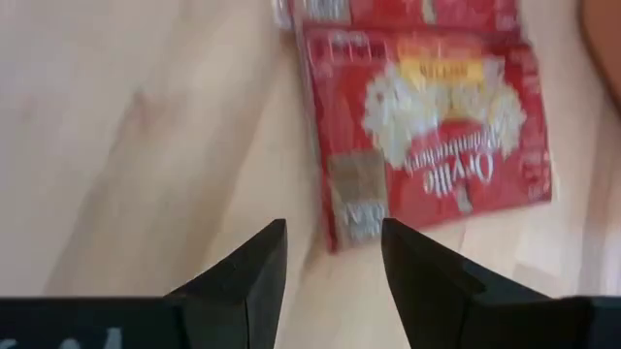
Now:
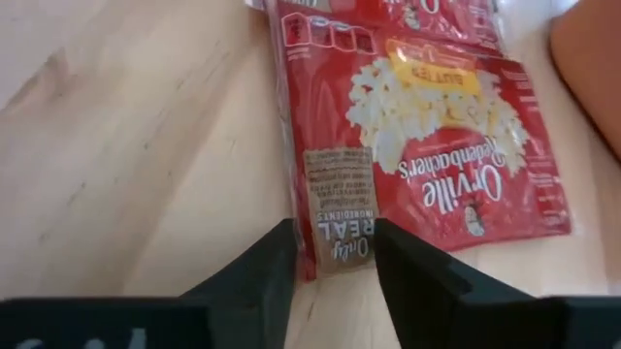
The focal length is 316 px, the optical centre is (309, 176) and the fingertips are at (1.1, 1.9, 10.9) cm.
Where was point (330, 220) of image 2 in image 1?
[348, 210]
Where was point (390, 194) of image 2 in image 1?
[397, 185]
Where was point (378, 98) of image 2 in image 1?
[389, 102]
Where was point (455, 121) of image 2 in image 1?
[457, 113]
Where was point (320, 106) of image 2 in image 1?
[340, 117]
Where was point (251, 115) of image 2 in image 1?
[285, 121]
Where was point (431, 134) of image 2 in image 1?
[433, 128]
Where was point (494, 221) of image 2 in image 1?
[482, 199]
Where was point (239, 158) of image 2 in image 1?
[278, 158]
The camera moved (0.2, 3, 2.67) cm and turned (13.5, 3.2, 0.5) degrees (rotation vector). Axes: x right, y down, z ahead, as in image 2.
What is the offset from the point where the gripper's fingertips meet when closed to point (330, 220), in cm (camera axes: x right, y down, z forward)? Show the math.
Same point in image 1: (348, 210)
Lens distortion: small
Corrected for the turn = (348, 210) rotated by (-13.5, -3.2, -0.5) degrees = (332, 288)
Parallax in y = 288 - 220 = 68 px
Pixels from centre = 288 - 176 = 112 px
Depth = (focal length * move down - pixels from centre * move ahead) / parallax = (316 * 3 - 112 * 2.67) / 68 = (948 - 299.04) / 68 = 648.96 / 68 = 9.5 cm
Right of the camera = (x - centre x) * depth / focal length = (330 - 309) * 9.5 / 316 = 0.6 cm
Down from the camera = (y - centre y) * depth / focal length = (220 - 176) * 9.5 / 316 = 1.3 cm
From the fingertips = (right, down, depth) - fingertips = (0.6, 1.3, 9.5) - (1.1, 1.9, 10.9) = (-0.5, -0.6, -1.4) cm
Between the fingers? yes
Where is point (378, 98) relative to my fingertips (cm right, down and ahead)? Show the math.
Same point in image 1: (389, 102)
Lens distortion: small
Corrected for the turn = (389, 102) rotated by (-13.5, -3.2, -0.5) degrees = (368, 178)
Parallax in y = 178 - 98 = 80 px
Pixels from centre = 178 - 176 = 2 px
Depth = (focal length * move down - pixels from centre * move ahead) / parallax = (316 * 3 - 2 * 2.67) / 80 = (948 - 5.34) / 80 = 942.66 / 80 = 11.8 cm
Right of the camera = (x - centre x) * depth / focal length = (378 - 309) * 11.8 / 316 = 2.6 cm
Down from the camera = (y - centre y) * depth / focal length = (98 - 176) * 11.8 / 316 = -2.9 cm
From the fingertips = (right, down, depth) - fingertips = (2.6, -2.9, 11.8) - (1.1, 1.9, 10.9) = (1.5, -4.8, 0.9) cm
Between the fingers? no
